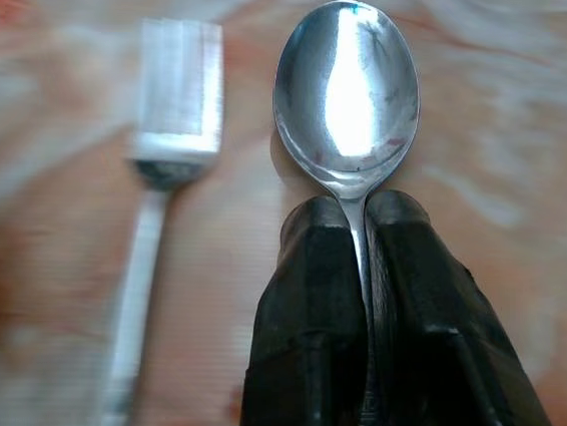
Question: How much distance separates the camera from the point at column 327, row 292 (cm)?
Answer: around 6.4 centimeters

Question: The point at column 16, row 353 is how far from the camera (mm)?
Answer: around 94 millimeters

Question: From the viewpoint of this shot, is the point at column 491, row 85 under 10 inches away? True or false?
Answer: true

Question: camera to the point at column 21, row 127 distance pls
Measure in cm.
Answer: around 12.3 centimeters

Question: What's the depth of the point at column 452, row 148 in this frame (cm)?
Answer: around 12.3 centimeters

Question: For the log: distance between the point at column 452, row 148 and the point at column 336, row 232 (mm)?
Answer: around 63 millimeters

